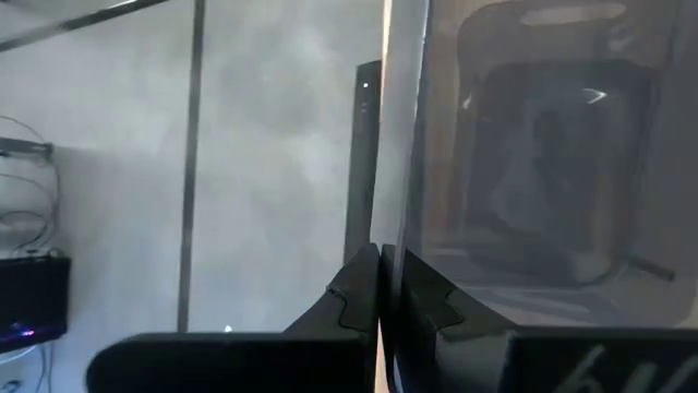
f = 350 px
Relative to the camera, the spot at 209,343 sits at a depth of 1.4 in.
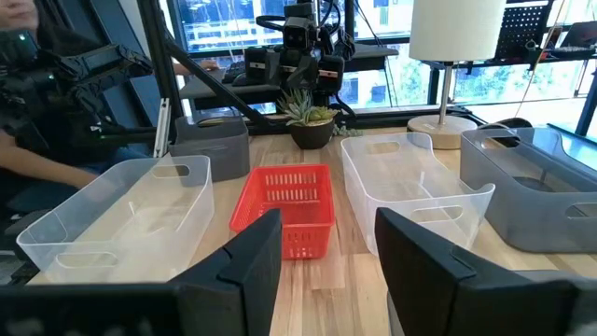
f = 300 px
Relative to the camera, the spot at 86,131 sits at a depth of 29.6 in.
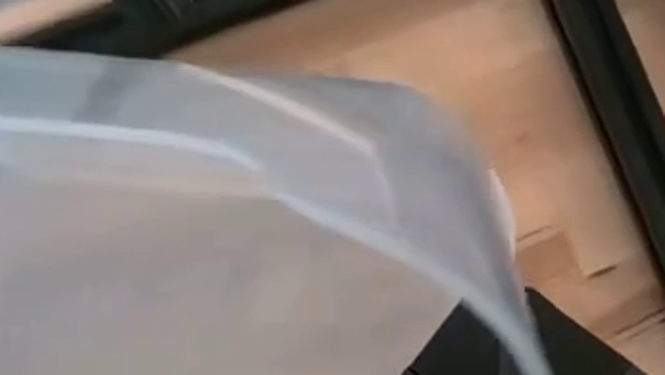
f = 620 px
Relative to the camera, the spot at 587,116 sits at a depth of 9.4 in.
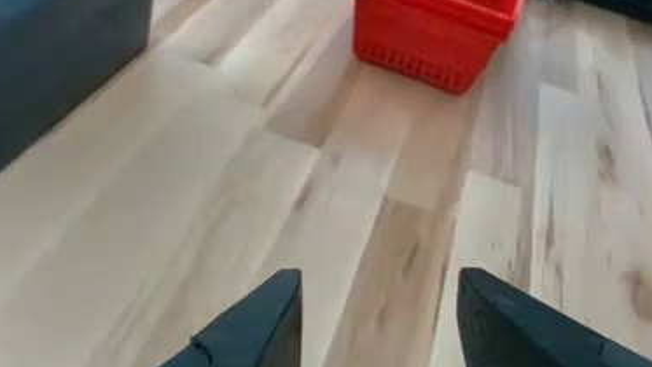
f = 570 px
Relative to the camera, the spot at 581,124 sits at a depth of 16.7 in.
